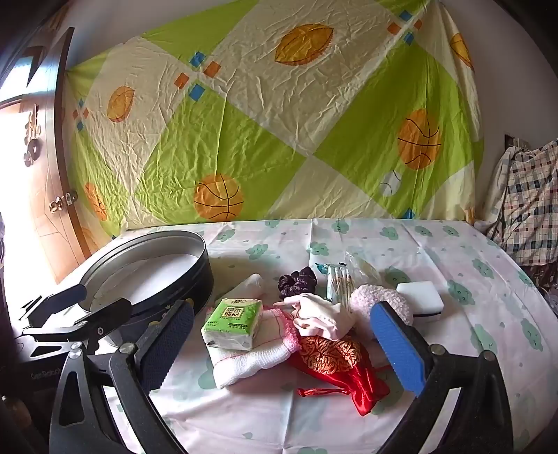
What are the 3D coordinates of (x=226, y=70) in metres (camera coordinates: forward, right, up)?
(0.381, -0.132, 0.405)

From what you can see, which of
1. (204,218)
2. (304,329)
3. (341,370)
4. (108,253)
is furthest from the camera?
(204,218)

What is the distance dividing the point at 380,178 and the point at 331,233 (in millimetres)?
193

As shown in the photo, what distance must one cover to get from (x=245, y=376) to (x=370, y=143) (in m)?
0.523

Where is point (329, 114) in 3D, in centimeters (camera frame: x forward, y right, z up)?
(41.6, 10.8, 28.3)

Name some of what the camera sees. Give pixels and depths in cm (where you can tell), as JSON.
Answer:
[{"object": "round dark tin", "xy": [201, 276], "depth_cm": 29.7}, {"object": "dark scrunchie", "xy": [296, 279], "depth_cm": 29.7}, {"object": "wooden door", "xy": [45, 217]}, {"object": "white sponge", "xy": [420, 295], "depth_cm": 22.8}, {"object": "red pouch", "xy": [335, 363], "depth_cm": 16.7}, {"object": "pink cloth", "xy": [314, 316], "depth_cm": 19.6}]

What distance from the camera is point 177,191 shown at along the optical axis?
1.791 ft

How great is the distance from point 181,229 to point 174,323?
1.900ft

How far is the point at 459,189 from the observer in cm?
41.5

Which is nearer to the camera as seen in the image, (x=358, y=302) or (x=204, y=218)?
(x=358, y=302)

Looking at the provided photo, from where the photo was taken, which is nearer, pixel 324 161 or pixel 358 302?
pixel 358 302

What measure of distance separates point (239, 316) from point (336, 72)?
1.682 ft

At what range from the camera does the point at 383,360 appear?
18.7cm

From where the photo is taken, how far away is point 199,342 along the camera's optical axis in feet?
0.781

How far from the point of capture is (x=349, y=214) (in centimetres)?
54.6

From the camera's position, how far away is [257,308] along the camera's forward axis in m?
0.226

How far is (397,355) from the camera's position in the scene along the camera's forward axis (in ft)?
0.244

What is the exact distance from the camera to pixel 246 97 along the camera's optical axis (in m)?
0.413
